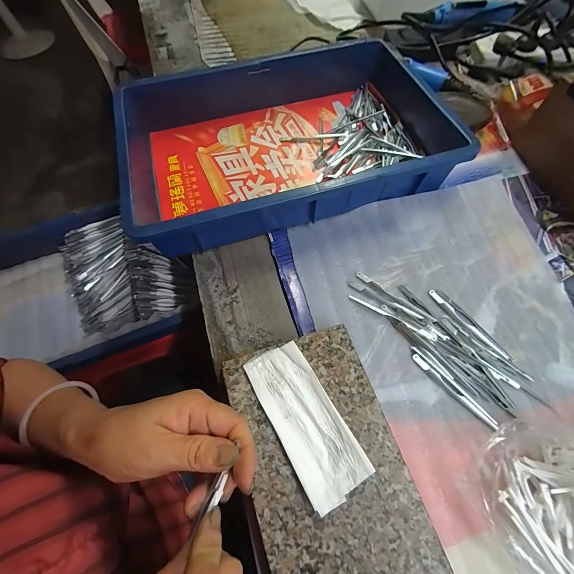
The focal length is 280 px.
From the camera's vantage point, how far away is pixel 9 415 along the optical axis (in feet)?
0.850

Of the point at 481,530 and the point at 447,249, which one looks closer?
the point at 481,530

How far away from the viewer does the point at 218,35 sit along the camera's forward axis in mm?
639

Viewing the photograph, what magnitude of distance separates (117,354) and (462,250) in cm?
57.0

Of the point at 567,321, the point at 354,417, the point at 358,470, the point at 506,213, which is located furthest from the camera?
the point at 506,213

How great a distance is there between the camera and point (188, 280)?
49.8 cm

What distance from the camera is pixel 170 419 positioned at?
7.98 inches

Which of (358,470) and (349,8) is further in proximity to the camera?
(349,8)

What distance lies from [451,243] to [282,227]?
0.736ft

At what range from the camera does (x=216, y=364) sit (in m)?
0.315

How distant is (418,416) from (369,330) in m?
0.098

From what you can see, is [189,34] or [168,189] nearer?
[168,189]

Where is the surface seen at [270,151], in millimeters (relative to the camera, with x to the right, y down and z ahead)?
(-26, -217, 451)

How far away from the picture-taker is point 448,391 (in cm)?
29.6

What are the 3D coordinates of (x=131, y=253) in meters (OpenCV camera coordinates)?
(-0.289, -0.062, 0.527)

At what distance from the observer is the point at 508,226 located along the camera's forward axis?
14.90 inches

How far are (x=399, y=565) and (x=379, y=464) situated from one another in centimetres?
6.6

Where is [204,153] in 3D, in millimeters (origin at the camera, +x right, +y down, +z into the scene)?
(-133, -213, 452)

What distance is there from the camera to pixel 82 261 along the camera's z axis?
1.773 ft

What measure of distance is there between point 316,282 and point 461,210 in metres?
0.226

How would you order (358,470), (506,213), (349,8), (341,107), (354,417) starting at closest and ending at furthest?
(358,470), (354,417), (506,213), (341,107), (349,8)

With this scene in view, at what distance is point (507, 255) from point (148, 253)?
562 mm

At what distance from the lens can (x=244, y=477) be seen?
18.9cm
